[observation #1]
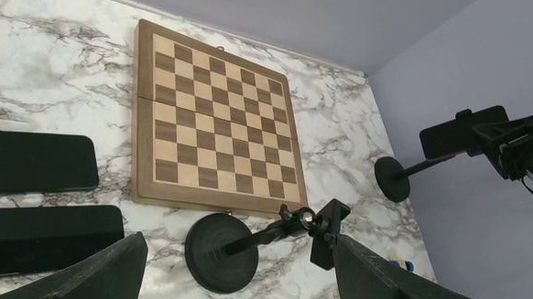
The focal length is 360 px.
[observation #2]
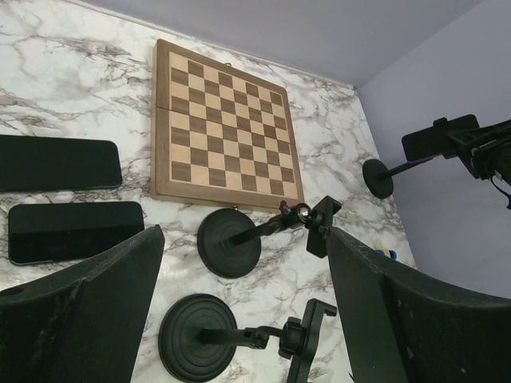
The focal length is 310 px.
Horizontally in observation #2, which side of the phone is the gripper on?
right
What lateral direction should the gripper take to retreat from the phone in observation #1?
right
